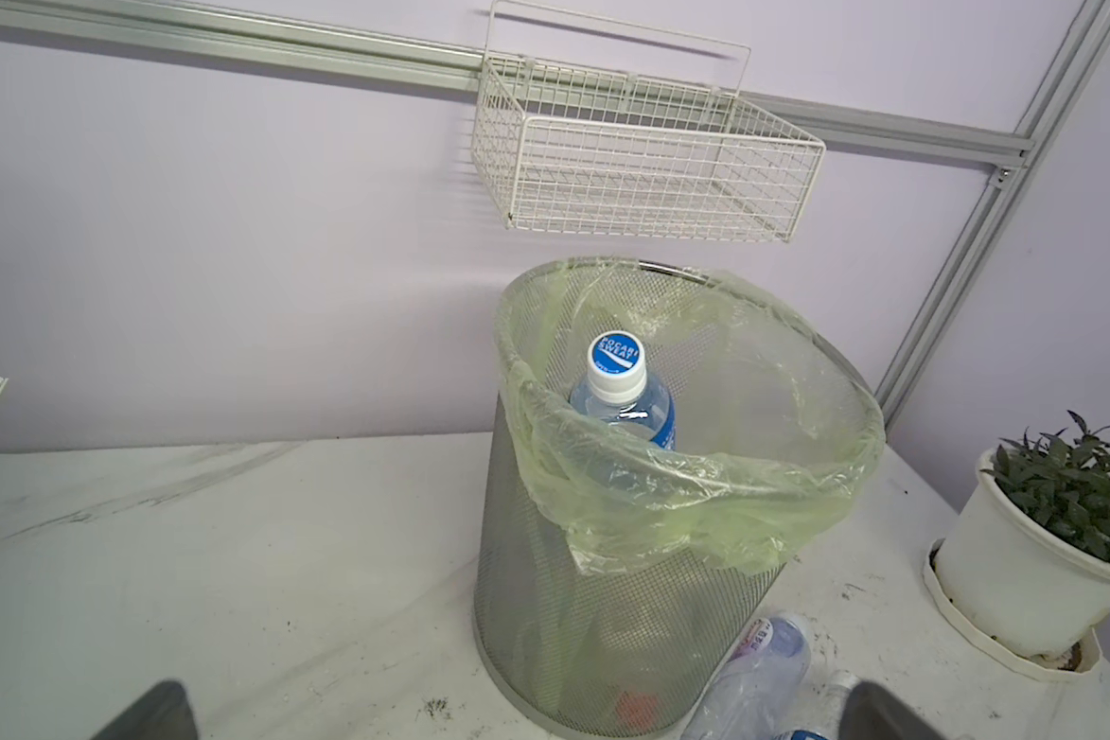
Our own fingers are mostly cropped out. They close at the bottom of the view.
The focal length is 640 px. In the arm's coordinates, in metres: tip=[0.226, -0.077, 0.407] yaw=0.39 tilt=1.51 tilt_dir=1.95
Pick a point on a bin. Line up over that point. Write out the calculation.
Bin: at (625, 644)
Where the gripper would land: below the picture
Error right in the picture ≈ 0.119 m
Error up in the picture ≈ 0.216 m
Picture right, in the arm's axes = (cos(yaw), sin(yaw)) = (cos(0.39), sin(0.39)) = (0.925, 0.380)
Picture up, in the arm's axes = (-sin(yaw), cos(yaw)) = (-0.380, 0.925)
Move = error right * picture right + error up * picture up = 0.119 * (0.925, 0.380) + 0.216 * (-0.380, 0.925) = (0.028, 0.245) m
Goal = tip + move = (0.226, -0.077) + (0.028, 0.245) = (0.254, 0.168) m
Length of the move = sqrt(0.028^2 + 0.245^2) = 0.247 m
Lined up already (within 0.02 m)? 0.247 >= 0.02, so no
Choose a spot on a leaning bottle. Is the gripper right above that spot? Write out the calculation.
Leaning bottle: at (617, 357)
Where the gripper would land: below the picture
Error right in the picture ≈ 0.066 m
Error up in the picture ≈ 0.228 m
Picture right, in the arm's axes = (cos(yaw), sin(yaw)) = (cos(0.39), sin(0.39)) = (0.925, 0.380)
Picture up, in the arm's axes = (-sin(yaw), cos(yaw)) = (-0.380, 0.925)
Move = error right * picture right + error up * picture up = 0.066 * (0.925, 0.380) + 0.228 * (-0.380, 0.925) = (-0.026, 0.236) m
Goal = tip + move = (0.226, -0.077) + (-0.026, 0.236) = (0.200, 0.159) m
Length of the move = sqrt((-0.026)^2 + 0.236^2) = 0.237 m
Lined up (within 0.02 m)? 0.237 >= 0.02, so no
